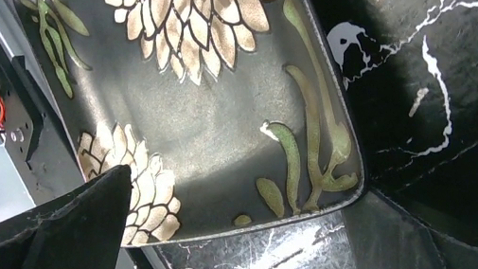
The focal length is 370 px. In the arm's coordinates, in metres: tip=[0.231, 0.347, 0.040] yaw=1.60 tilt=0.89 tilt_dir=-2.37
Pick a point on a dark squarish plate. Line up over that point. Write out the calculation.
Dark squarish plate: pixel (165, 12)
Where the gripper would land: (270, 159)
Error right in the picture ≈ -0.063 m
Error up in the picture ≈ 0.065 m
Picture right, in the arm's axes = (cos(yaw), sin(yaw)) = (cos(1.60), sin(1.60)) = (-0.029, 1.000)
Picture up, in the arm's axes = (-sin(yaw), cos(yaw)) = (-1.000, -0.029)
Move = error right × picture right + error up × picture up = -0.063 × (-0.029, 1.000) + 0.065 × (-1.000, -0.029) = (-0.063, -0.065) m
Target = tip + move = (0.231, 0.347) + (-0.063, -0.065) = (0.168, 0.282) m
Length of the move = √((-0.063)² + (-0.065)²) = 0.091 m
Lined up before moving (within 0.02 m)? 0.091 ≥ 0.02, so no
